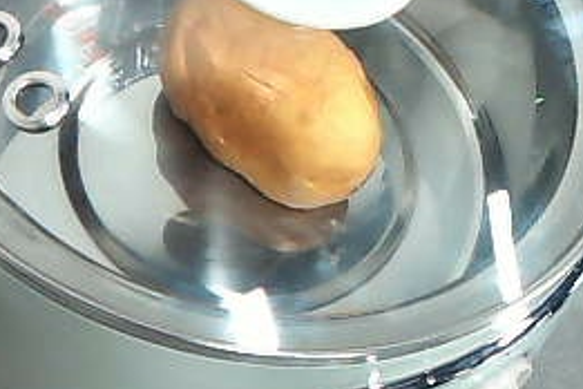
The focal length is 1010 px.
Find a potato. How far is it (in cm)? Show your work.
Position in the image: (275, 95)
Edge pixels: (172, 20), (372, 168)
Size in pixels = sqrt((372 - 172)^2 + (168 - 20)^2) = 249 px
Actual size ≈ 8.7 cm
Distance = focal length * actual size / size in pixels = 1010 * 8.7 / 249 = 35.3 cm
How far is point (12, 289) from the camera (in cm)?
25.8
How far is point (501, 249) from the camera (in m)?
0.309
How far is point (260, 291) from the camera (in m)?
0.383
